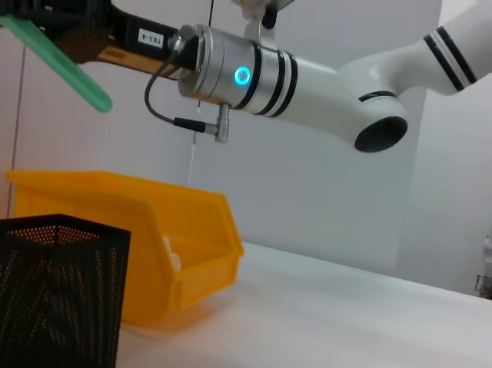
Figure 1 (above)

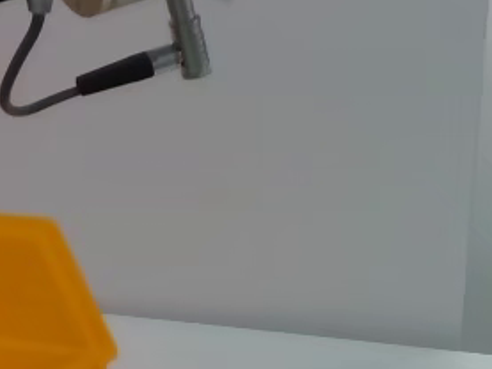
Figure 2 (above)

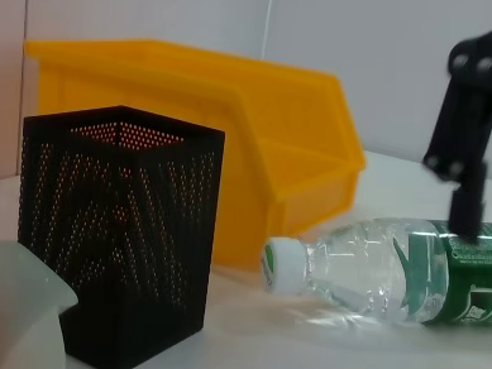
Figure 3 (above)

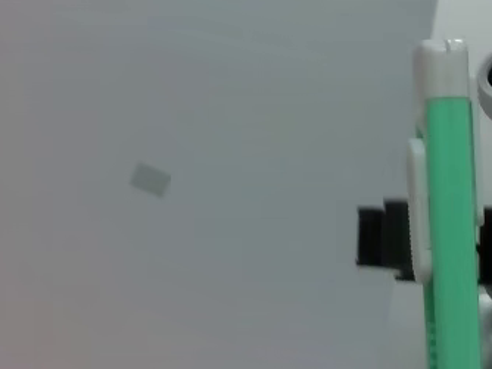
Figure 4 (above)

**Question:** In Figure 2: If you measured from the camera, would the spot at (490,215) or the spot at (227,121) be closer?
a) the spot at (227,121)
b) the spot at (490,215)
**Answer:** a)

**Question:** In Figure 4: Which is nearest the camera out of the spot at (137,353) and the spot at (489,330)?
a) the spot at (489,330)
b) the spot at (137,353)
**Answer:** b)

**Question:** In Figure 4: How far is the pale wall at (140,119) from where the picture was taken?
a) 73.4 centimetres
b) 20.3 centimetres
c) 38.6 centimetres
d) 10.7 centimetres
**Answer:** a)

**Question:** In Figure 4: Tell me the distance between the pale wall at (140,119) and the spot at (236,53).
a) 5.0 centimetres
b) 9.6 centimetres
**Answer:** b)

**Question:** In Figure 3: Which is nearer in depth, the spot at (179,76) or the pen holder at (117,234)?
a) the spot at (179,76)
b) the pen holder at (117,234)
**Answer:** b)

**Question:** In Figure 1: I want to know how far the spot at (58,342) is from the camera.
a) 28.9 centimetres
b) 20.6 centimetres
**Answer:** a)

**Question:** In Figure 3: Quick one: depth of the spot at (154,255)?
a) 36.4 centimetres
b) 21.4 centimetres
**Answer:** a)

